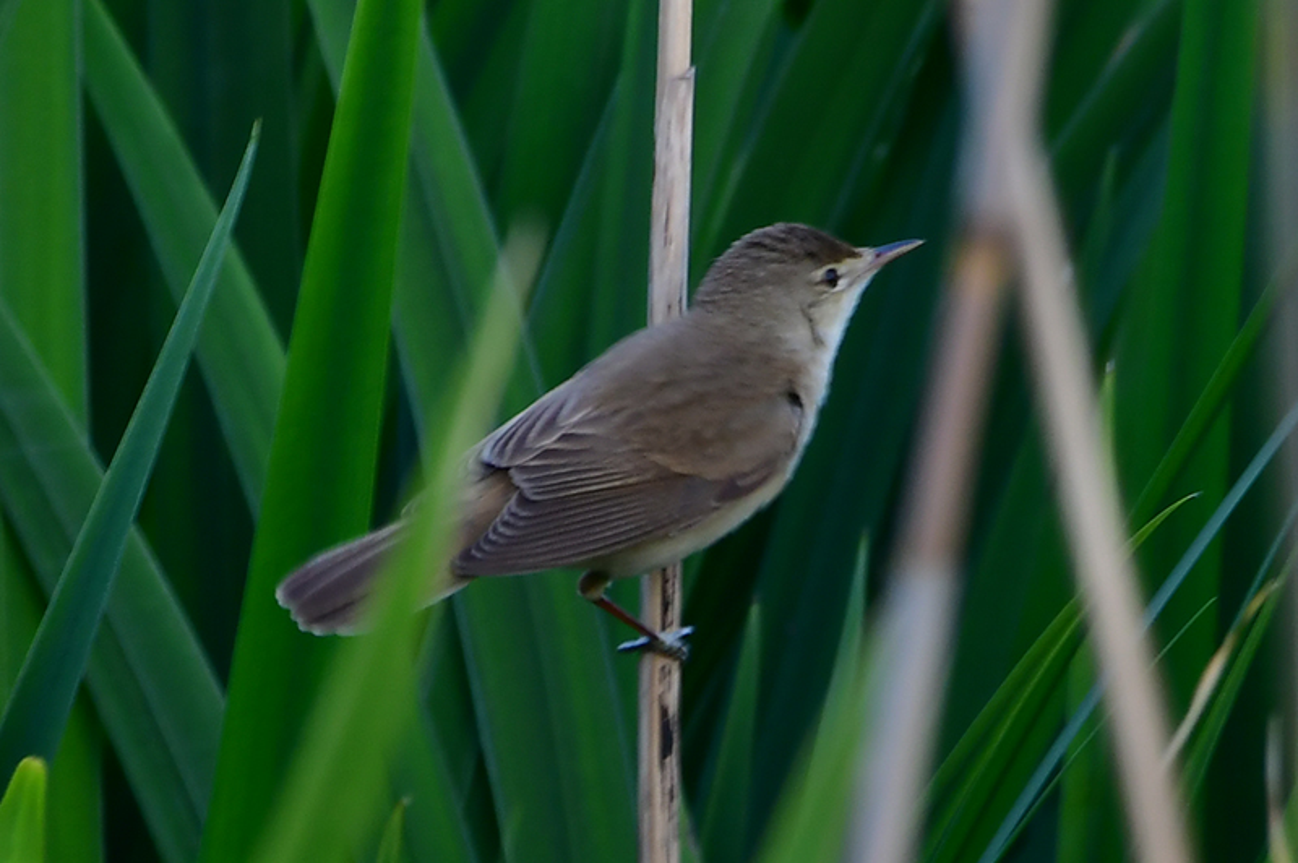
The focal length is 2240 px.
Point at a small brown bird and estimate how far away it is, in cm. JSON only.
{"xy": [641, 438], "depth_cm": 38.6}
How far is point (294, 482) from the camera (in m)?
0.284
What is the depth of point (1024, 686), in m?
0.292
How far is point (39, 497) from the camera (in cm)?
31.3
